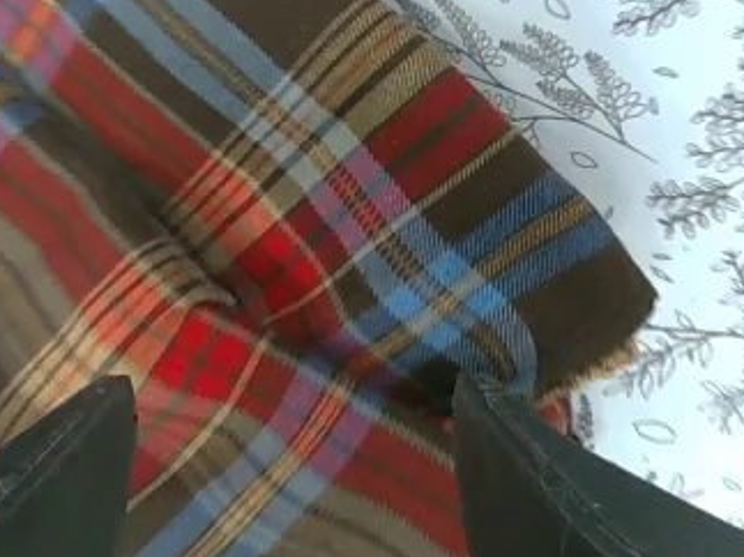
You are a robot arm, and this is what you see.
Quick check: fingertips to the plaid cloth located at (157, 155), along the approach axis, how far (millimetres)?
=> 74
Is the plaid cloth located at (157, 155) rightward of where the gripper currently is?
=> No.
